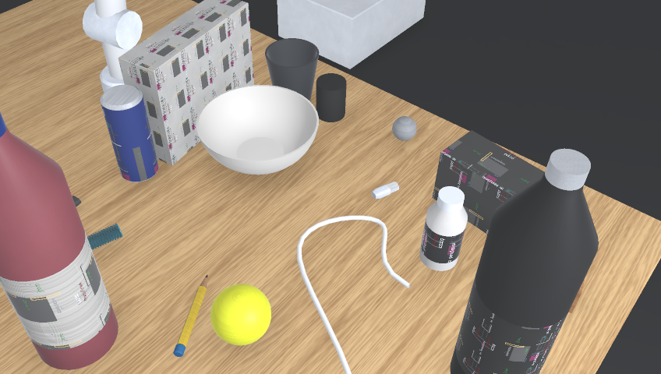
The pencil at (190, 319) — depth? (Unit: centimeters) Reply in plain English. The depth of the pencil at (190, 319) is 73.6 cm.
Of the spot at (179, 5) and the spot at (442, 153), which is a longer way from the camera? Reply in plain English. Seen from the camera, of the spot at (179, 5) and the spot at (442, 153) the further one is the spot at (179, 5).
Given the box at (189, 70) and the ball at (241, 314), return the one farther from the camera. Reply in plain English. Of the box at (189, 70) and the ball at (241, 314), the camera is farther from the box.
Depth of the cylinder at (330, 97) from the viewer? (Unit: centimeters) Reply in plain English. Looking through the camera, the cylinder at (330, 97) is about 98.1 cm away.
